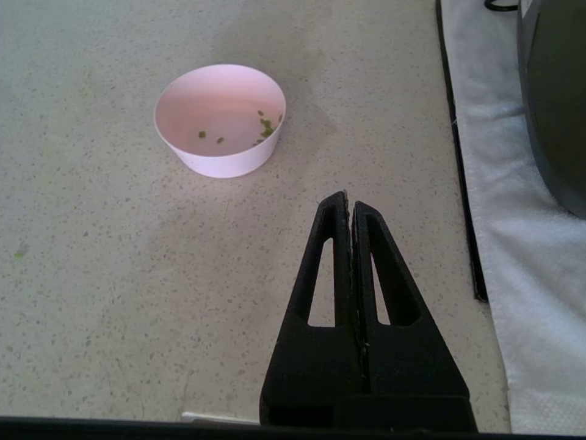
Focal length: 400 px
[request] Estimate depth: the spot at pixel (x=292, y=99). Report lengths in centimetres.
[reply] 42.7 centimeters
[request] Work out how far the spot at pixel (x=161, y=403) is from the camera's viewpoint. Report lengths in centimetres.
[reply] 27.9 centimeters
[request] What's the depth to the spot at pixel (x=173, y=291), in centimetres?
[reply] 32.2 centimeters
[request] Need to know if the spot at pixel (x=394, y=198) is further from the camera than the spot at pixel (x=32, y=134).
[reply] no
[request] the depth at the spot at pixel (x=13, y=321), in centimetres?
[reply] 31.6 centimeters
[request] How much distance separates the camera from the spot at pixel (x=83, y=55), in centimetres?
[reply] 47.1 centimeters
